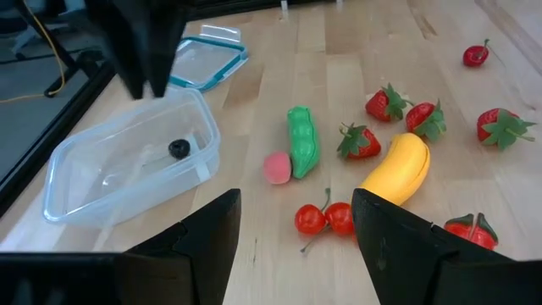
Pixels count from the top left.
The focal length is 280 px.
Check whether the width of the green pea pod at pixel (303, 140) is under 56 millimetres. Reply YES or NO. YES
Seen from the camera, which is farther off, the red chili pepper at pixel (478, 233) or the yellow banana at pixel (395, 178)? Answer in a sentence. Between the red chili pepper at pixel (478, 233) and the yellow banana at pixel (395, 178), the one lying at greater depth is the yellow banana.
